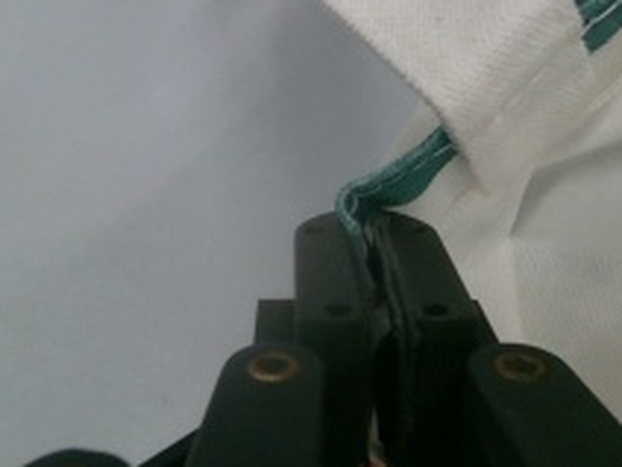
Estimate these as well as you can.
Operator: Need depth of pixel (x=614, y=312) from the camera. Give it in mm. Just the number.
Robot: 122
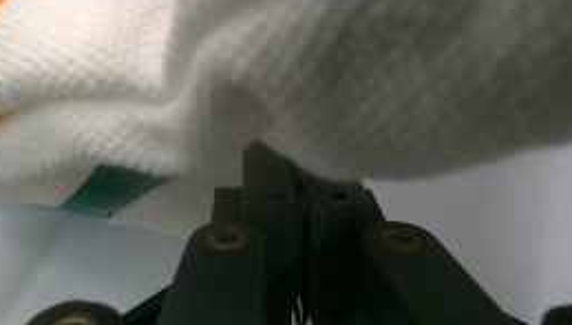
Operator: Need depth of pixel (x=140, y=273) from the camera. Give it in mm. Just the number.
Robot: 108
